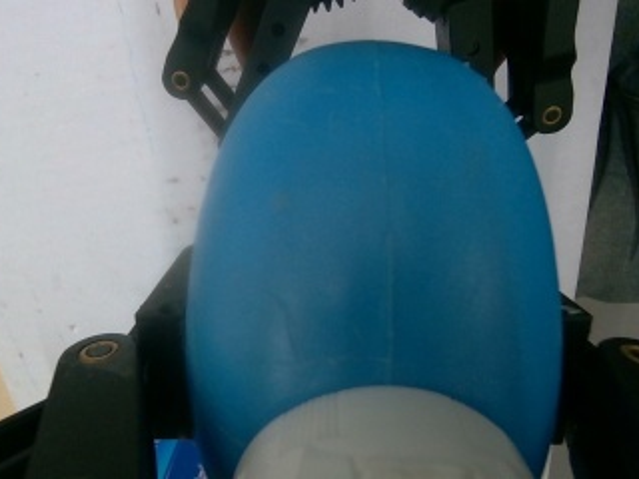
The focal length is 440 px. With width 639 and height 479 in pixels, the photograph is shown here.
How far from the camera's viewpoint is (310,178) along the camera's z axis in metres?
0.068

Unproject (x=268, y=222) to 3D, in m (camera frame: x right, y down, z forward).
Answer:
(-0.008, -0.003, 0.067)

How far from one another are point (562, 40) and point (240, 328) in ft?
0.328

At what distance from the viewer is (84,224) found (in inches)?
13.15

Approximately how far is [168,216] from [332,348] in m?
0.290

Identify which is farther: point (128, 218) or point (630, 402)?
point (128, 218)

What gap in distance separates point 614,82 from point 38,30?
47.7 centimetres

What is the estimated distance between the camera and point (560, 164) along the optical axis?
0.295 m

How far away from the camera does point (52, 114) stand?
303mm

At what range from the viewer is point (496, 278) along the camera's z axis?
67 millimetres

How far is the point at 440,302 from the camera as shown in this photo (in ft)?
0.214

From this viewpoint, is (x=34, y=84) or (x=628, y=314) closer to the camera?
(x=34, y=84)

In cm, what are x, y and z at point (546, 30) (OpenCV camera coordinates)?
(5.3, -4.9, 10.4)

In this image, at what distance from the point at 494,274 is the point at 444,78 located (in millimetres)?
34

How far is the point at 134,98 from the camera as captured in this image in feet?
0.971

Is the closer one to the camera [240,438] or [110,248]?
[240,438]

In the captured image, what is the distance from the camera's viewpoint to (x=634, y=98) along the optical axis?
15.45 inches
